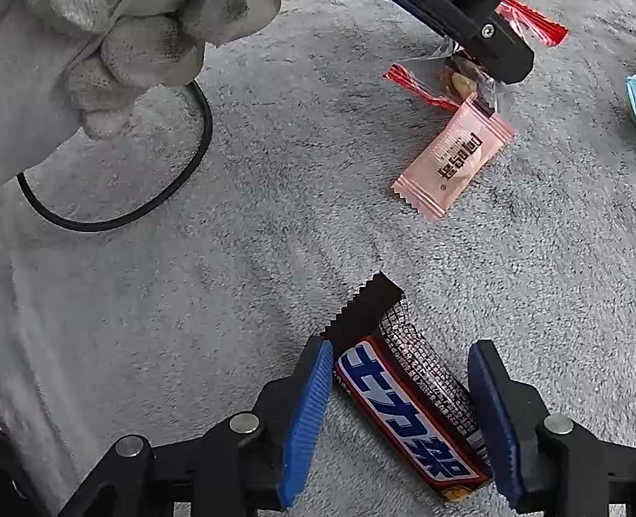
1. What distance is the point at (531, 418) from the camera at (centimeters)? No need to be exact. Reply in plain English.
7 centimeters, roughly.
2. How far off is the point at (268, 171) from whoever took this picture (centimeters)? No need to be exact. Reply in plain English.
16 centimeters or so.
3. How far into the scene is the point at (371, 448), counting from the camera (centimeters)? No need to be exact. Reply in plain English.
Its depth is about 12 centimeters.
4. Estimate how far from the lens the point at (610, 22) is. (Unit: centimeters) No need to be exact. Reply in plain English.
Its depth is about 15 centimeters.
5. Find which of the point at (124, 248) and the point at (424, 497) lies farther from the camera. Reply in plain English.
The point at (124, 248) is the farther one.
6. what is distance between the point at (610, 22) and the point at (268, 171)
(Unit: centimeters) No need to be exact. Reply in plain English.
Roughly 21 centimeters in a straight line.
